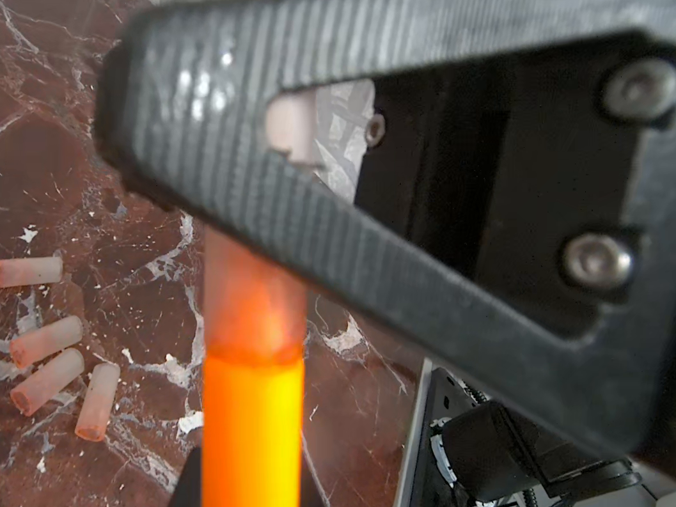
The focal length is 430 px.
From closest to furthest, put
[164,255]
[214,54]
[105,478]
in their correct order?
1. [214,54]
2. [105,478]
3. [164,255]

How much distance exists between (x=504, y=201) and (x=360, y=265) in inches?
1.31

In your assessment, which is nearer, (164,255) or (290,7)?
(290,7)

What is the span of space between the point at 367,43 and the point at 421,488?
375 millimetres

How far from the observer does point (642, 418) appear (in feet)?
0.230

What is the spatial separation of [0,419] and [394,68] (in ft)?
0.793

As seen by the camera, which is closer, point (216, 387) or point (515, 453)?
point (216, 387)

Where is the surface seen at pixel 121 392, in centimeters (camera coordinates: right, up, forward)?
(-13.0, -7.8, 24.1)

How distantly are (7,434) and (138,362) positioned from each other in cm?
8.1

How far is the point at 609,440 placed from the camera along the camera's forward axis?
6.9 cm

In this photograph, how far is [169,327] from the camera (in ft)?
0.956

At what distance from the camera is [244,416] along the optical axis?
0.204 feet

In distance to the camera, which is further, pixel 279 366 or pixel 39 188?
pixel 39 188

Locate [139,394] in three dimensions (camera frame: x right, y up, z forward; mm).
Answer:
(-122, -81, 249)

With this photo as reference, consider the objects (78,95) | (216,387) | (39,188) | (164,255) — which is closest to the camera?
(216,387)

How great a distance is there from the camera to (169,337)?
286mm

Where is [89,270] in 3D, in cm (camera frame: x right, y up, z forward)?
(-17.1, -1.1, 26.8)

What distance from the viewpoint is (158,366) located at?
0.268 meters

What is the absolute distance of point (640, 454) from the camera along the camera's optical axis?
2.88 inches

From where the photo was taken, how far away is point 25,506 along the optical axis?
18.0 centimetres

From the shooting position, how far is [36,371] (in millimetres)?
205

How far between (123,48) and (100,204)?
0.316 metres

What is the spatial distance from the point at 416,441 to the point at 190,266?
0.244 meters
